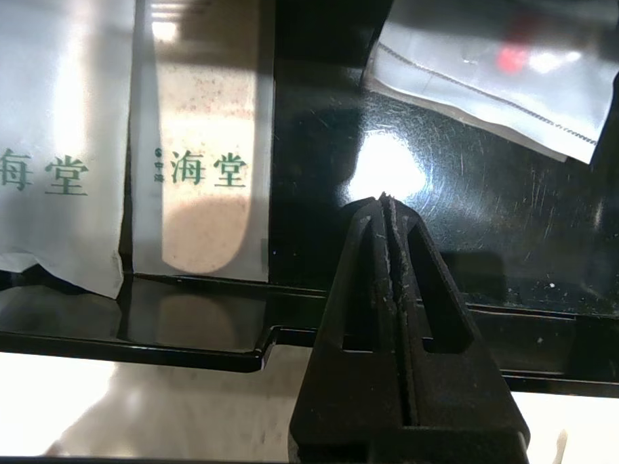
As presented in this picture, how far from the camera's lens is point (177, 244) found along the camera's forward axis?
146 millimetres

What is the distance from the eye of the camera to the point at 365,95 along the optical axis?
0.136 meters

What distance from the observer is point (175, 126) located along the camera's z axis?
137mm

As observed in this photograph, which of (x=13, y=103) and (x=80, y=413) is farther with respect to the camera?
(x=80, y=413)

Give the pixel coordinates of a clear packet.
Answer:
[497, 70]

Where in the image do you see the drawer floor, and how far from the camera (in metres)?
[491,213], 0.144 metres

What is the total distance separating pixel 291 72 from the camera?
134 millimetres

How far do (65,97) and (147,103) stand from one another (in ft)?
0.070

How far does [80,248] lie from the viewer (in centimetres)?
14.0

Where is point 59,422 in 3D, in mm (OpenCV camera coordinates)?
(-84, 64, 154)

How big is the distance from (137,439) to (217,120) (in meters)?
0.111

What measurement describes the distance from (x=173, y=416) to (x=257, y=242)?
6.7cm

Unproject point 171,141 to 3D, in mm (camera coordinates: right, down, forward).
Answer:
(-42, -28, 138)

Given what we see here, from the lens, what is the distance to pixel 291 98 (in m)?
0.136

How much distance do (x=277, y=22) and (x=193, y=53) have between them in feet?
0.086

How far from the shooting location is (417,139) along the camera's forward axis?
0.139 metres

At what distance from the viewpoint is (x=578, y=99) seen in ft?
0.416
